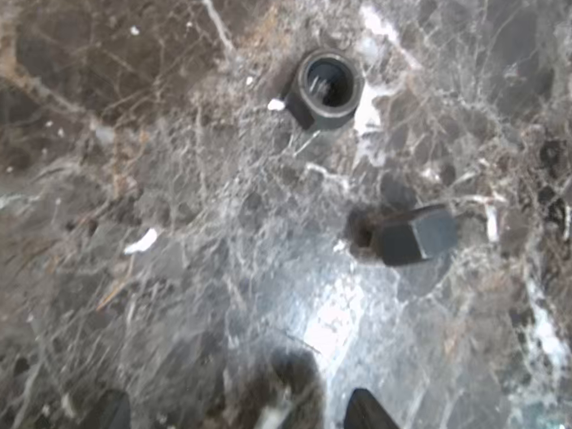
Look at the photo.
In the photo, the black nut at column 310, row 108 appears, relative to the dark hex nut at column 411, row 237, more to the left.
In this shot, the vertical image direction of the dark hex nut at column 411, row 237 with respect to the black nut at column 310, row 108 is down.
